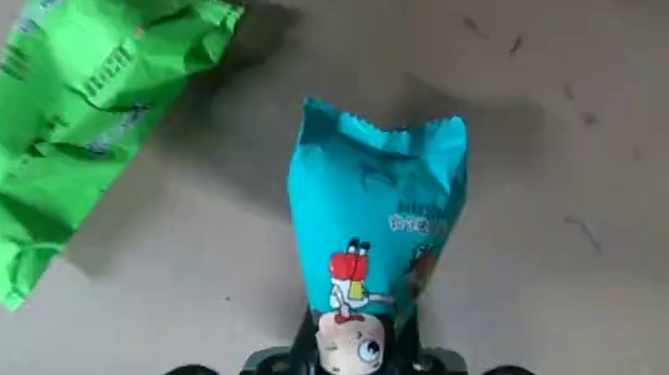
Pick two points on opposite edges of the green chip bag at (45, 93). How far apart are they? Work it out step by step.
True size: about 4.9 cm
Edges: (1, 57), (129, 161)
Size in pixels = sqrt((129 - 1)^2 + (161 - 57)^2) = 165 px
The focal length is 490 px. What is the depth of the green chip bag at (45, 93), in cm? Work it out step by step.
Distance = focal length * true size / size in pixels = 490 * 4.9 / 165 = 14.6 cm
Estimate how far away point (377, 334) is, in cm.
11.5
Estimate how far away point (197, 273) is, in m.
0.179
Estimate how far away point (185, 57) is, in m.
0.153
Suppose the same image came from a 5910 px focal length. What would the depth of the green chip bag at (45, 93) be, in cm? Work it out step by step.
Distance = focal length * true size / size in pixels = 5910 * 4.9 / 165 = 175.5 cm
